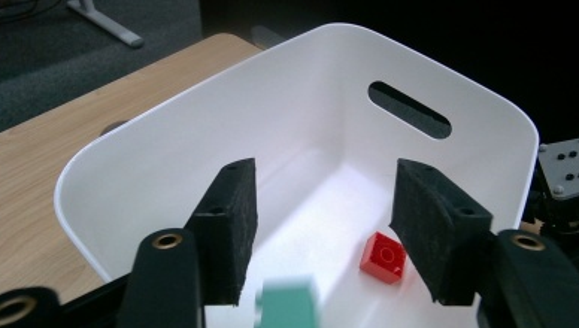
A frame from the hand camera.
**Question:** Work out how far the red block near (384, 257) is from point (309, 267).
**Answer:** 6.4 centimeters

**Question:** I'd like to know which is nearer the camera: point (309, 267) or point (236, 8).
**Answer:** Point (309, 267)

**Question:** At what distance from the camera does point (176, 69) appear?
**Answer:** 43.5 centimeters

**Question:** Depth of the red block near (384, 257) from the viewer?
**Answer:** 27.4 centimeters

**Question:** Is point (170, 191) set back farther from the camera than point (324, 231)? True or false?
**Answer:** False

